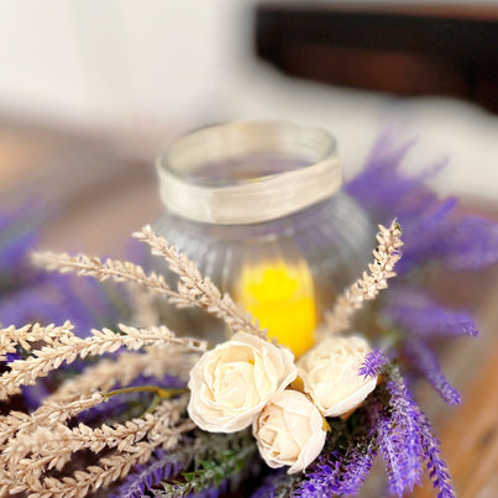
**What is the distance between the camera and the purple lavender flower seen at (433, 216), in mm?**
roughly 513 mm

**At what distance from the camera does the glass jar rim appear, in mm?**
roughly 436 mm

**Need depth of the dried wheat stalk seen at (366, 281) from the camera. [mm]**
roughly 412 mm

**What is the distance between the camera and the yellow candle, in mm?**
roughly 462 mm

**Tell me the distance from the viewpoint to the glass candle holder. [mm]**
roughly 456 mm

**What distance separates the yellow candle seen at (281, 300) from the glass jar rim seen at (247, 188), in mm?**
roughly 57 mm

